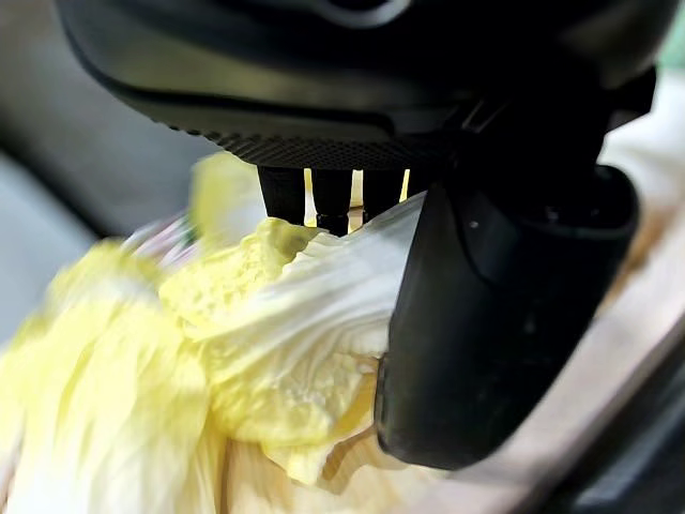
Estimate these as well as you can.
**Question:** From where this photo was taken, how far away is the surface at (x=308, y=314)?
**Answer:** 10.3 centimetres

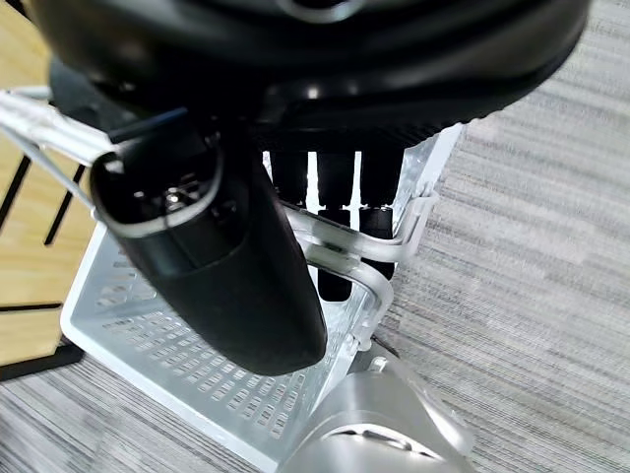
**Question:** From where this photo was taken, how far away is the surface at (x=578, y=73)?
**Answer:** 59.9 centimetres

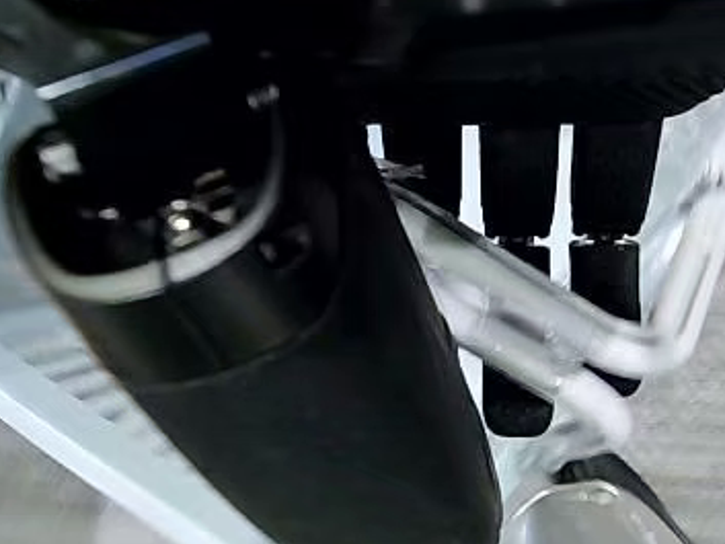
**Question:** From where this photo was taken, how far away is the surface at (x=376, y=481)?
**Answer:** 6.9 centimetres

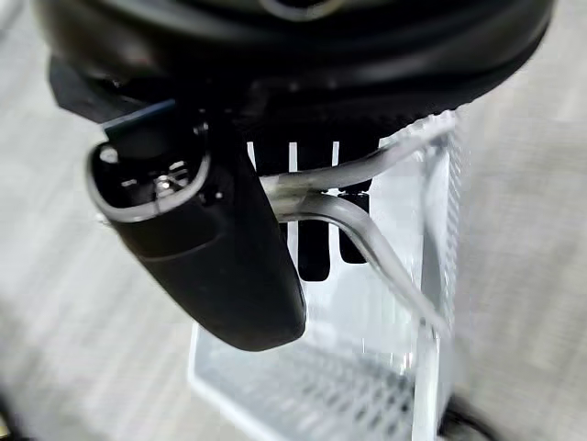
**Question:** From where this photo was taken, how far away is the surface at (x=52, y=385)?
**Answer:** 85.5 centimetres

